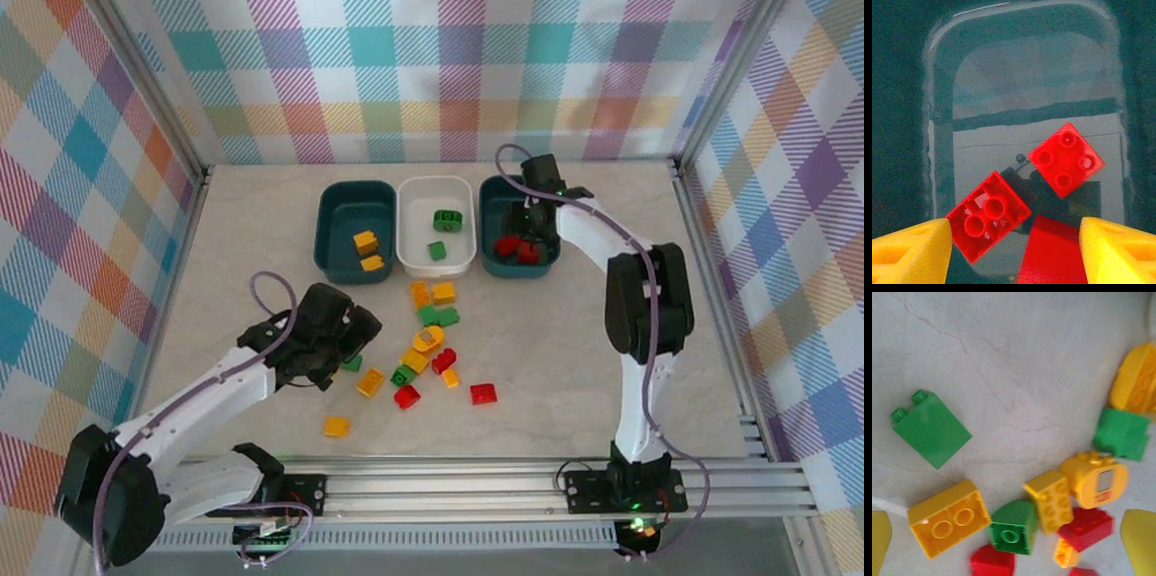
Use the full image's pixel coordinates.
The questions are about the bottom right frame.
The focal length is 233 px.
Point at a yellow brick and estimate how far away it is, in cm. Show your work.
Position in the image: (949, 516)
Edge pixels: (915, 536), (981, 499)
Size in pixels = √((981 - 915)² + (536 - 499)²) = 76 px
Real size ≈ 4.7 cm
Distance = focal length · real size / size in pixels = 233 · 4.7 / 76 = 14.4 cm
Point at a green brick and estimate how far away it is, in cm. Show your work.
Position in the image: (930, 428)
Edge pixels: (909, 407), (954, 453)
Size in pixels = √((954 - 909)² + (453 - 407)²) = 64 px
Real size ≈ 3.9 cm
Distance = focal length · real size / size in pixels = 233 · 3.9 / 64 = 14.2 cm
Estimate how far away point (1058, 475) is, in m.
0.203
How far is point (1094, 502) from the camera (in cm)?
20.4
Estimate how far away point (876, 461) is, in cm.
14.4
